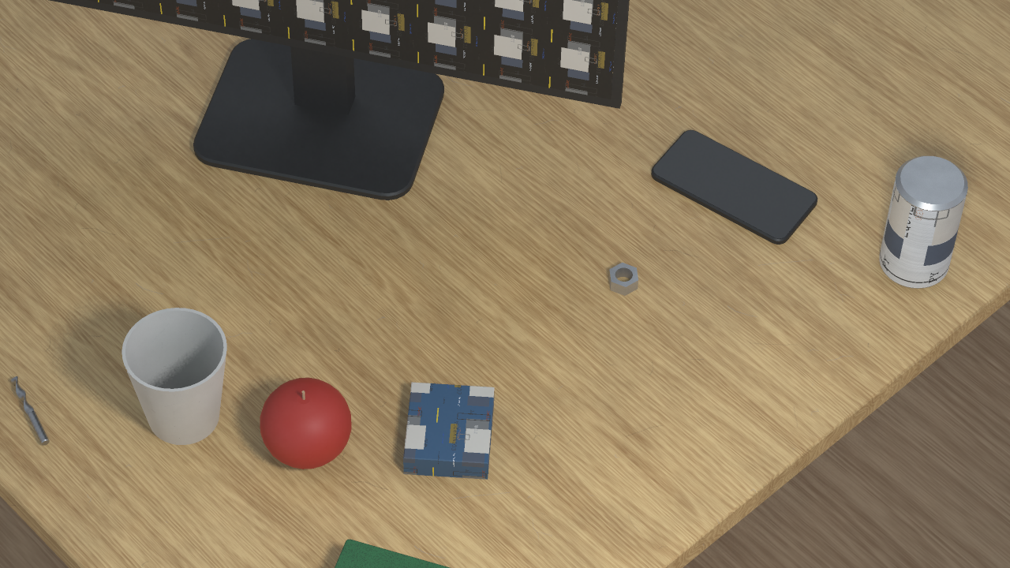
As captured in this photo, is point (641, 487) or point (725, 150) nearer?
point (641, 487)

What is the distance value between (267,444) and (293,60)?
0.43 metres

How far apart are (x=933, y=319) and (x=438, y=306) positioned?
1.512 feet

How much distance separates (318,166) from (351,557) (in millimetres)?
462

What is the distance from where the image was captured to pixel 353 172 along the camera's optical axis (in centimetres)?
249.2

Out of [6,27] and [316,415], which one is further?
[6,27]

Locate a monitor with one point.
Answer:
[371, 105]

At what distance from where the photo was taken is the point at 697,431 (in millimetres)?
2322

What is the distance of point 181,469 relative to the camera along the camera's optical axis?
90.06 inches

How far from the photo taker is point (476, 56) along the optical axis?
7.913 ft

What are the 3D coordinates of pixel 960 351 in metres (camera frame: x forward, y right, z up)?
(3.410, 0.602, -0.089)

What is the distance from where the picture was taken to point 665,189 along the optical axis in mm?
2498

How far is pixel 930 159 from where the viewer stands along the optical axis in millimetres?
2365

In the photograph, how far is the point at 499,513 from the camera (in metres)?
2.26

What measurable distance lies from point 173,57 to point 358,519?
0.58 meters

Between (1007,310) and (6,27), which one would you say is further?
(1007,310)

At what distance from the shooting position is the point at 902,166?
2.36 metres

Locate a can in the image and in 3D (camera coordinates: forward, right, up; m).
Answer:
(922, 222), at (2.347, 0.380, 0.056)

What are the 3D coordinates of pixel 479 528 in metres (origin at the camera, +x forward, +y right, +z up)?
(2.255, -0.022, -0.213)
